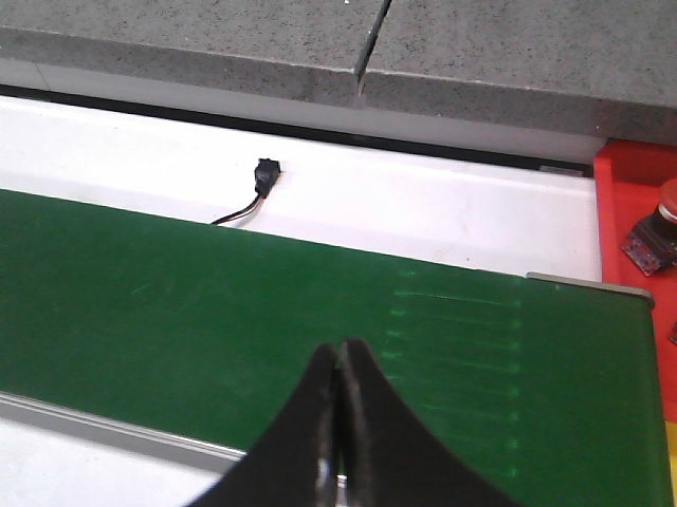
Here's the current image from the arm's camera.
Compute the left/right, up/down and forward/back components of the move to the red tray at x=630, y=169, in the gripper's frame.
Right by 255 millimetres, down by 32 millimetres, forward by 361 millimetres

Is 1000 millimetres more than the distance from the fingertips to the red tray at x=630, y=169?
Yes

